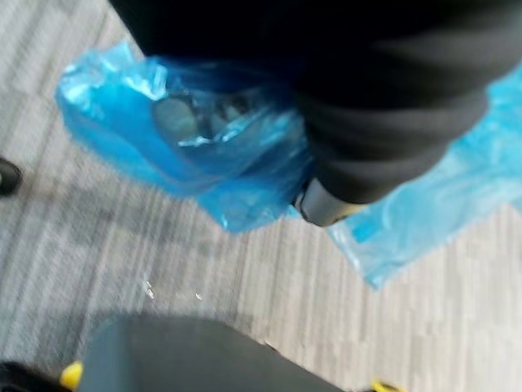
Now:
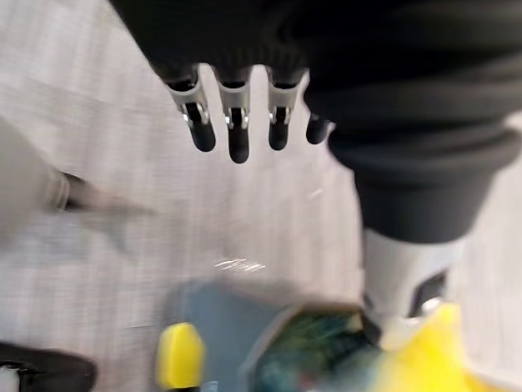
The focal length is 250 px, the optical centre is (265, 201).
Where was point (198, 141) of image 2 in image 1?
moved
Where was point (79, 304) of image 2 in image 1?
out of view
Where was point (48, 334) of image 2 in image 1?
out of view
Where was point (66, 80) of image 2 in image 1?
out of view
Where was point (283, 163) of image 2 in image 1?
hidden
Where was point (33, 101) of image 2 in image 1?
out of view
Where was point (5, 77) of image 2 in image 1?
out of view
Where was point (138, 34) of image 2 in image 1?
on the gripper
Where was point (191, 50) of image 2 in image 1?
on the gripper
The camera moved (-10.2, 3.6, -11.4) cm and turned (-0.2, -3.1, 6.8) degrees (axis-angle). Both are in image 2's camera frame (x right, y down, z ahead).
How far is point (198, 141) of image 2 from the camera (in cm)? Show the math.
Match in image 1: it moved, so can't triangulate
Estimated depth: about 17.2 cm
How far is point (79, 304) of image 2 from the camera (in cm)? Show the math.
Match in image 1: out of view, so can't triangulate
Estimated depth: about 45.9 cm
